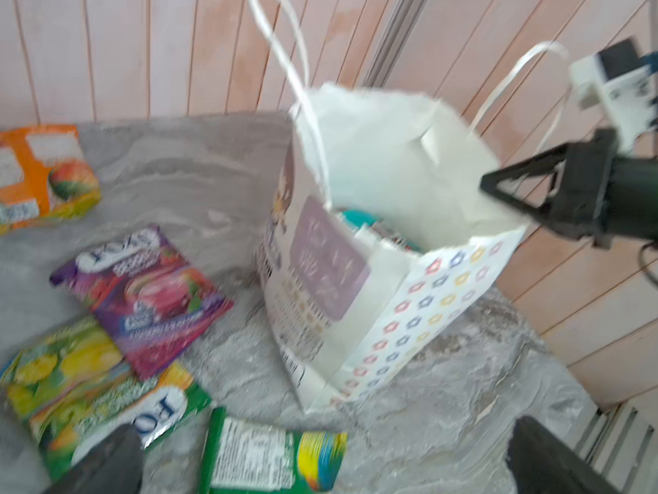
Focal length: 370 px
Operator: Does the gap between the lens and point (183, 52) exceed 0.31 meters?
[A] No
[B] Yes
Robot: B
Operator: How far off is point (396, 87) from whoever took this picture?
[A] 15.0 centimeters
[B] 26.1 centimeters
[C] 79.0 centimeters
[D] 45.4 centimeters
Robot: C
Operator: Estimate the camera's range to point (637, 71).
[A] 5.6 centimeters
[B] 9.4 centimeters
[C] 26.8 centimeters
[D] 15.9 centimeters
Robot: C
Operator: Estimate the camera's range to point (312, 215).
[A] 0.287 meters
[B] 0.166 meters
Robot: A
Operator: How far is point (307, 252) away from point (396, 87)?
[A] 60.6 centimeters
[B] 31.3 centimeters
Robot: A
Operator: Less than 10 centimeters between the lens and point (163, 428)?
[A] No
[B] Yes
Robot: A
